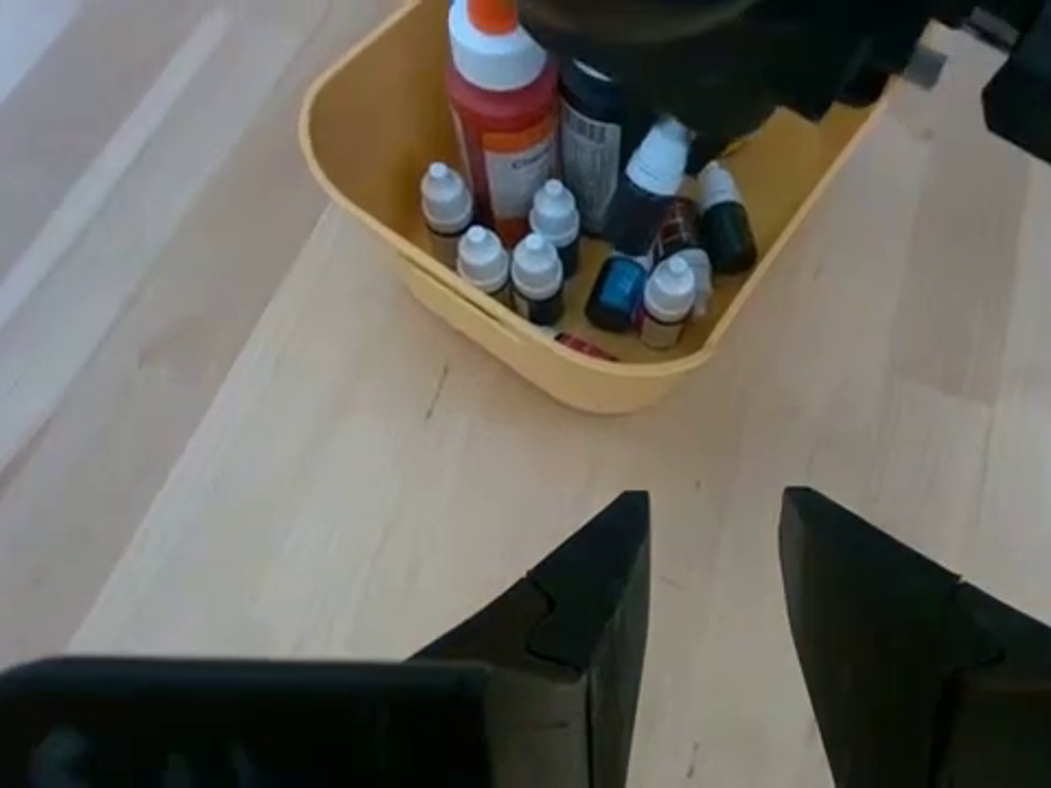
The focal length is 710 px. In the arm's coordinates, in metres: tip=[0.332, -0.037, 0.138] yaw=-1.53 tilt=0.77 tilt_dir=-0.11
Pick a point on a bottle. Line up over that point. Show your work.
Bottle: at (647, 193)
Spot straight below the gripper: (603, 625)
Gap right in the picture ≈ 0.005 m
Gap up in the picture ≈ 0.123 m
Picture right, in the arm's axes = (cos(yaw), sin(yaw)) = (cos(-1.53), sin(-1.53)) = (0.041, -0.999)
Picture up, in the arm's axes = (-sin(yaw), cos(yaw)) = (0.999, 0.041)
Move = gap right * picture right + gap up * picture up = 0.005 * (0.041, -0.999) + 0.123 * (0.999, 0.041) = (0.123, 0.000) m
New position = tip + move = (0.332, -0.037) + (0.123, 0.000) = (0.455, -0.037) m
Distance to move = sqrt(0.123^2 + 0.000^2) = 0.123 m
Lined up to begin with (within 0.02 m)? 0.123 >= 0.02, so no
